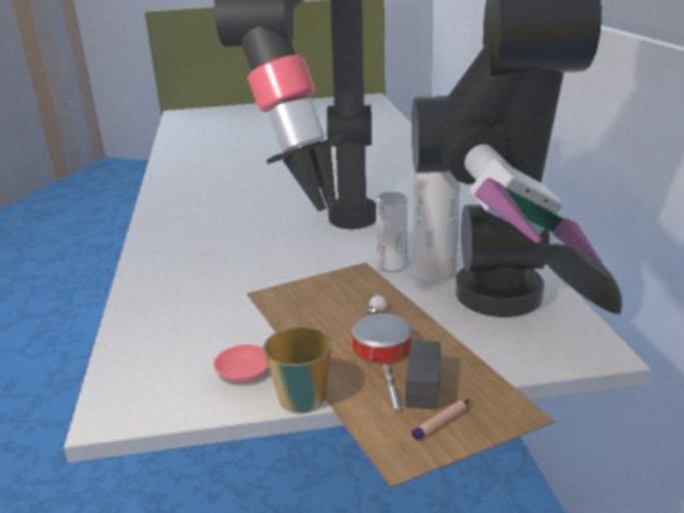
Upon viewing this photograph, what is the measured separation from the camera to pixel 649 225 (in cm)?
120.8

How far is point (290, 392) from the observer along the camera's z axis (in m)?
0.837

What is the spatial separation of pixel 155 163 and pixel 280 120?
1061mm

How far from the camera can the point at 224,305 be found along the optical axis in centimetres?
110.9

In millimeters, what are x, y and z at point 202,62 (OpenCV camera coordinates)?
(-467, -650, 2263)

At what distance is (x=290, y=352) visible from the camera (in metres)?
0.890

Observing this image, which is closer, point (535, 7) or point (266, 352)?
point (535, 7)

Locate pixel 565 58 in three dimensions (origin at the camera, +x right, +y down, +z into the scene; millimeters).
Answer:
(262, -232, 799)

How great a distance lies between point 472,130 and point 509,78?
0.078m

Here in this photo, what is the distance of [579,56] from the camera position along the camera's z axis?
2.616ft

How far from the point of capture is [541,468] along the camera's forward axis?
71.42 inches

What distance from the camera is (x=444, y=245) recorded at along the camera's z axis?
3.689 feet

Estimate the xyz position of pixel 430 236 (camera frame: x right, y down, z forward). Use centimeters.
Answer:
(14.6, -3.2, 111.9)

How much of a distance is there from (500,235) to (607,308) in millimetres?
345

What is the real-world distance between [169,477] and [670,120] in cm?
149.7

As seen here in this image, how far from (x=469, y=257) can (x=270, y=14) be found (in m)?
0.461

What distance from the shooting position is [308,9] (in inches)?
88.37

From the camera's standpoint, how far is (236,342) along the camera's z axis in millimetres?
1010

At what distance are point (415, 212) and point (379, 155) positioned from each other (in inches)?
26.83
